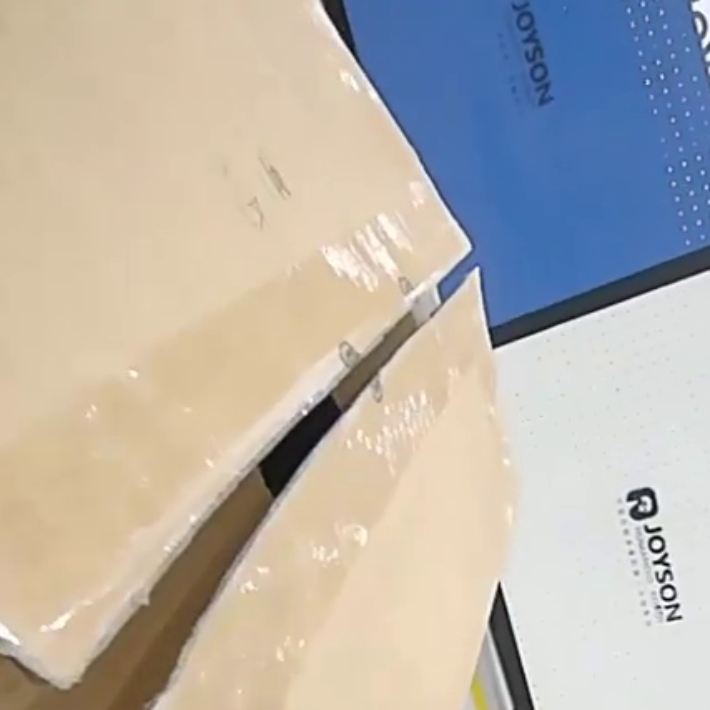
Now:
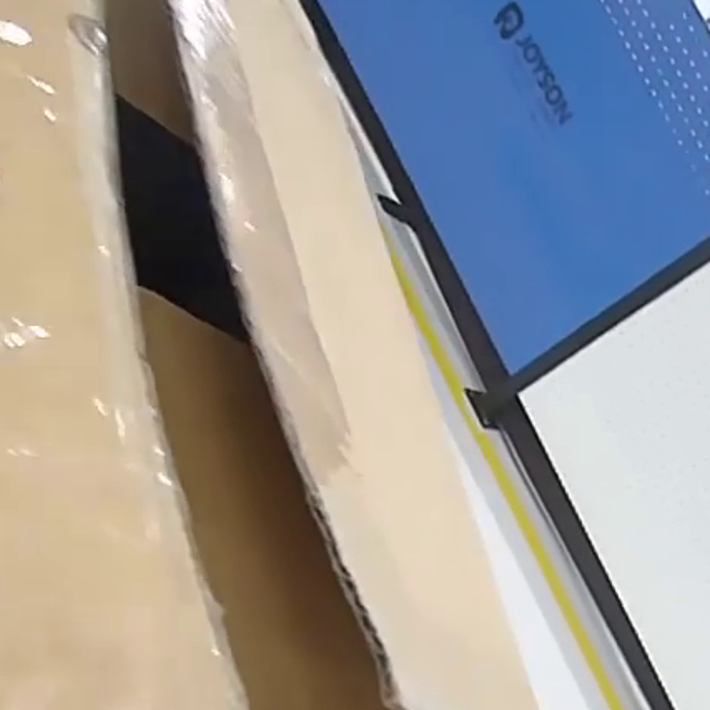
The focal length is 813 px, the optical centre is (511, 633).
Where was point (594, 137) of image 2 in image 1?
[568, 127]
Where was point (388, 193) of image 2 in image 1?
hidden
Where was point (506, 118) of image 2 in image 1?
[483, 80]
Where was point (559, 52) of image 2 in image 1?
[551, 28]
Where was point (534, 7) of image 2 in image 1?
out of view
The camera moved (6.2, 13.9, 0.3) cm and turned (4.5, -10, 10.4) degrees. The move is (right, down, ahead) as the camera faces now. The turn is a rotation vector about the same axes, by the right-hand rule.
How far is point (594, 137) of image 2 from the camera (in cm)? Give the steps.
In image 1: (568, 127)
Lens distortion: too large to triangulate
Estimated depth ≈ 220.1 cm
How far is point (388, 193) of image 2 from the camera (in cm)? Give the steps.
In image 1: hidden, so can't triangulate
Estimated depth ≈ 246.5 cm
